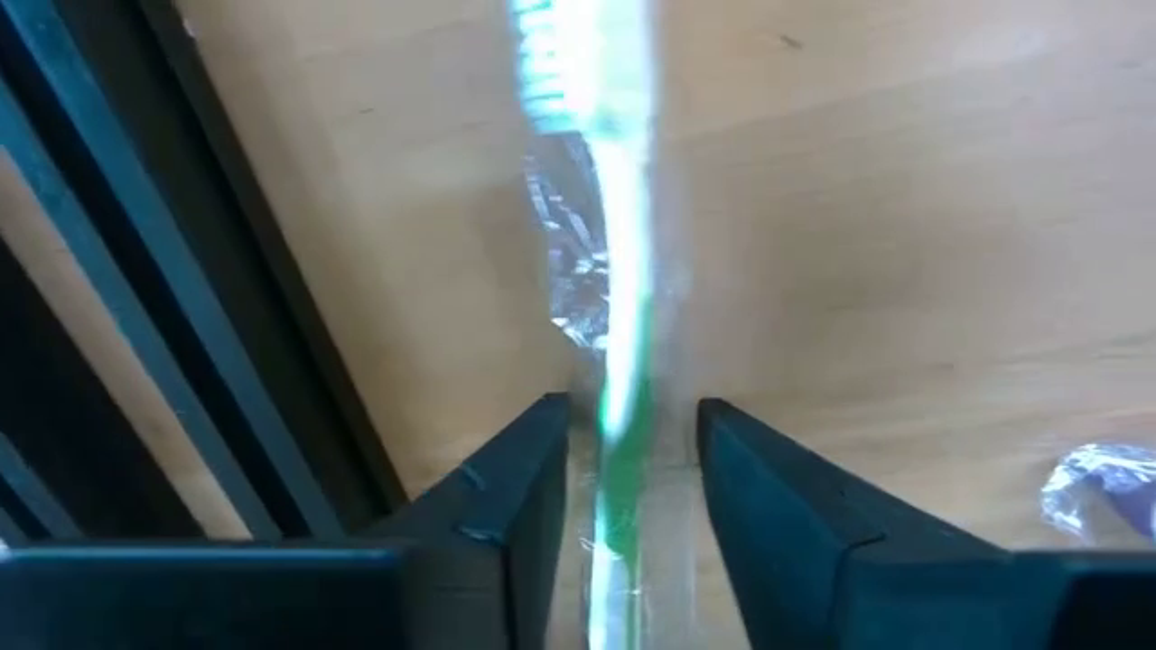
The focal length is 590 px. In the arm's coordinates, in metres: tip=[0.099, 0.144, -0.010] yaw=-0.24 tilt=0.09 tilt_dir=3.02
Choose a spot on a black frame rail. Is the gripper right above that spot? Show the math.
Black frame rail: pixel (199, 271)
Spot straight below the gripper: (635, 431)
Gap right in the image ~ -0.062 m
Gap up in the image ~ 0.035 m
Image right, in the arm's axes = (cos(yaw), sin(yaw)) = (cos(-0.24), sin(-0.24)) = (0.971, -0.238)
Image up, in the arm's axes = (-sin(yaw), cos(yaw)) = (0.238, 0.971)
Move = gap right * image right + gap up * image up = -0.062 * (0.971, -0.238) + 0.035 * (0.238, 0.971) = (-0.052, 0.049) m
New position = tip + move = (0.099, 0.144) + (-0.052, 0.049) = (0.047, 0.193) m
Distance to move = sqrt((-0.052)**2 + 0.049**2) = 0.071 m
Lined up (within 0.02 m)? 0.071 >= 0.02, so no
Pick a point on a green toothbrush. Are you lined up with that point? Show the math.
Green toothbrush: pixel (624, 360)
Spot straight below the gripper: (635, 431)
Gap right in the image ~ -0.003 m
Gap up in the image ~ 0.019 m
Image right, in the arm's axes = (cos(yaw), sin(yaw)) = (cos(-0.24), sin(-0.24)) = (0.971, -0.238)
Image up, in the arm's axes = (-sin(yaw), cos(yaw)) = (0.238, 0.971)
Move = gap right * image right + gap up * image up = -0.003 * (0.971, -0.238) + 0.019 * (0.238, 0.971) = (0.002, 0.019) m
New position = tip + move = (0.099, 0.144) + (0.002, 0.019) = (0.101, 0.163) m
Distance to move = sqrt(0.002**2 + 0.019**2) = 0.019 m
Lined up (within 0.02 m)? 0.019 < 0.02, so yes
